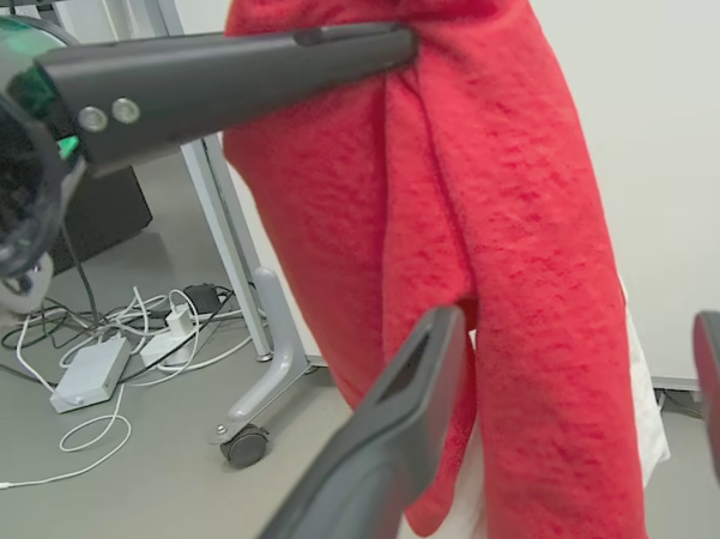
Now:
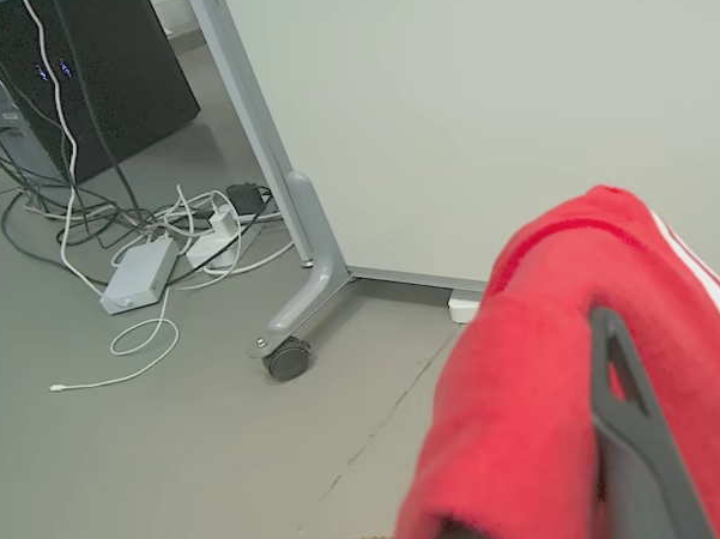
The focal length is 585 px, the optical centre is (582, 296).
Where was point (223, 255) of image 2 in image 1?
[178, 353]
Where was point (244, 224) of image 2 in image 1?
[201, 322]
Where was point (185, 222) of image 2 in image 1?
[139, 322]
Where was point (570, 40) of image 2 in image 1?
hidden
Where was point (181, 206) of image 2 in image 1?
[136, 307]
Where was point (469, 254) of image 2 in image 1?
hidden
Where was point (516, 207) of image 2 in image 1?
hidden
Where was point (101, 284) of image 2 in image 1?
[50, 384]
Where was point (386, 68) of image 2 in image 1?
hidden
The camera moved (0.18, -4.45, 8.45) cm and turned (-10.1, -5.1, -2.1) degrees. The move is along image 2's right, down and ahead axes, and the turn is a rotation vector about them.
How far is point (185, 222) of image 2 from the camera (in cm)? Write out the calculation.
In image 1: (139, 322)
Lens distortion: too large to triangulate
Depth by eye ≈ 125.4 cm
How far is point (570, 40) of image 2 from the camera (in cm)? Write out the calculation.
In image 1: hidden, so can't triangulate
Depth by eye ≈ 60.4 cm
